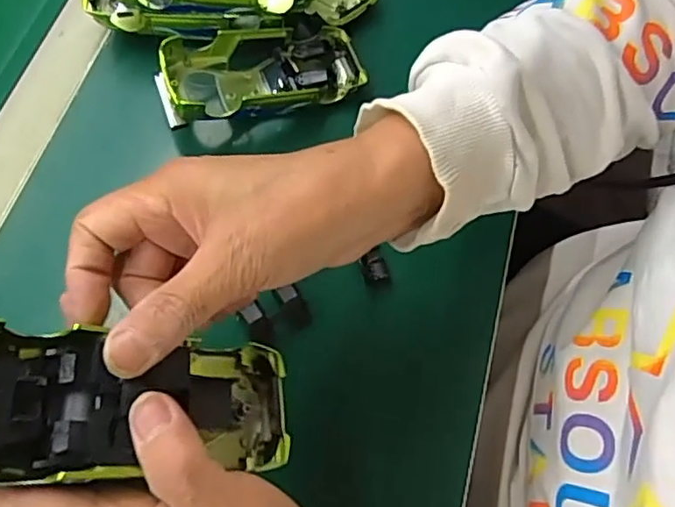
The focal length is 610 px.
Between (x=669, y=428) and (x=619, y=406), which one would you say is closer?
(x=669, y=428)

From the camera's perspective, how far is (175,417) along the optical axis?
0.223 m

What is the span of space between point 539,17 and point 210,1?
7.85 inches

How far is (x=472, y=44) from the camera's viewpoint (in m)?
0.269

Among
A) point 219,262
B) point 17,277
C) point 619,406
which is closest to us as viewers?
point 219,262

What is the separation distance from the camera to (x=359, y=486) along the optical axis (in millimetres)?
373

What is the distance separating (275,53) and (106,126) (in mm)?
126

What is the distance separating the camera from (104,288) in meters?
0.244

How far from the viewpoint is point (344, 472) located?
376 millimetres

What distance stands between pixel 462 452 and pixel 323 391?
3.52 inches

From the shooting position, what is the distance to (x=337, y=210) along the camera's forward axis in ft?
0.763

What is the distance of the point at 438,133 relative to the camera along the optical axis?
0.247 metres

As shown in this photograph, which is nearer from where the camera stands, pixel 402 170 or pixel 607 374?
pixel 402 170

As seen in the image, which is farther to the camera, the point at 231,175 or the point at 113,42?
the point at 113,42

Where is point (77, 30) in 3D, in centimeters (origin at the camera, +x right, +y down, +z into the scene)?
(-18.4, -15.7, 40.5)

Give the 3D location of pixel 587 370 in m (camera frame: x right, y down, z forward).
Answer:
(0.130, 0.060, 0.335)

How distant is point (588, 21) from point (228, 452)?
0.248 m

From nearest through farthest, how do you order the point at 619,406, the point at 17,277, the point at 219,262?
the point at 219,262
the point at 619,406
the point at 17,277

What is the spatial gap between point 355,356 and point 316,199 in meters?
0.189

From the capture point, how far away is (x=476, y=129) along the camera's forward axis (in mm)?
255

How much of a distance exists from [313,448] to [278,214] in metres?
0.201

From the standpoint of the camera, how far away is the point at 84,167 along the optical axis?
39.0cm

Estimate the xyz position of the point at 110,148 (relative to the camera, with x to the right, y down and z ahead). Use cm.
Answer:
(-15.5, -7.2, 40.1)
